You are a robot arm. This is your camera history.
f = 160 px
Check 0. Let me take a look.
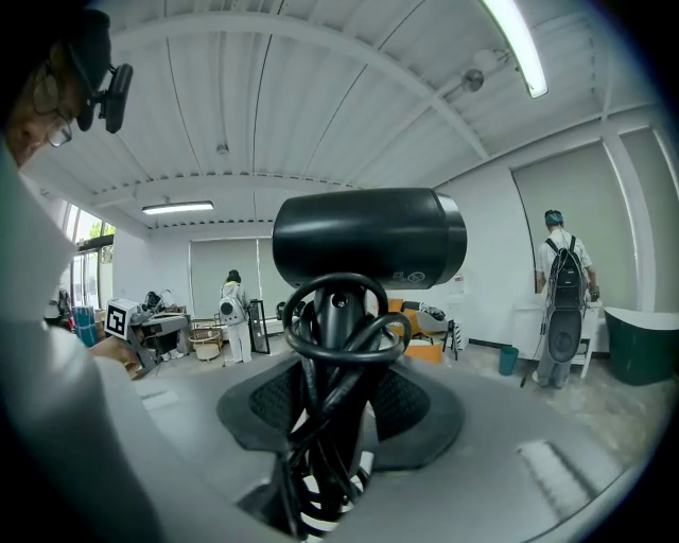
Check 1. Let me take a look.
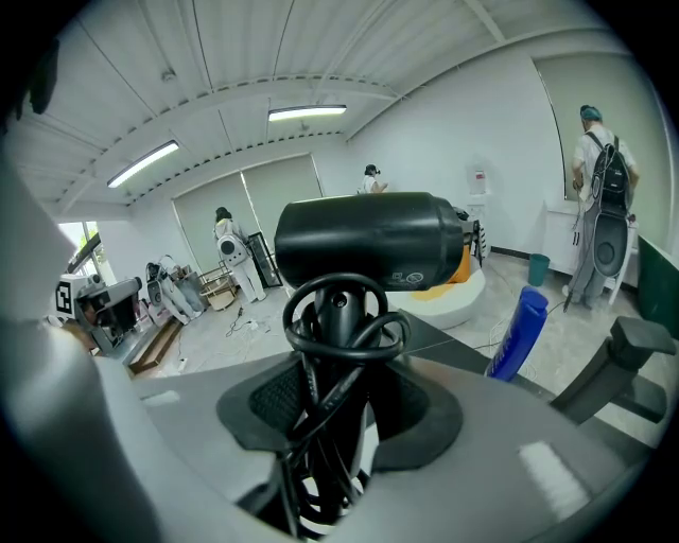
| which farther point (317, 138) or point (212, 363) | point (317, 138) |
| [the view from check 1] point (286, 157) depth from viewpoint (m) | 3.17 |
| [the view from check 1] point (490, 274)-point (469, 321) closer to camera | point (469, 321) |
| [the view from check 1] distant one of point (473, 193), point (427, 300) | point (473, 193) |
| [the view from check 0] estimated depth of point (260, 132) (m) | 1.26 |
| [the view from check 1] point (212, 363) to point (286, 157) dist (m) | 4.11 |
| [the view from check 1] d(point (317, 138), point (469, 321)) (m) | 4.57 |
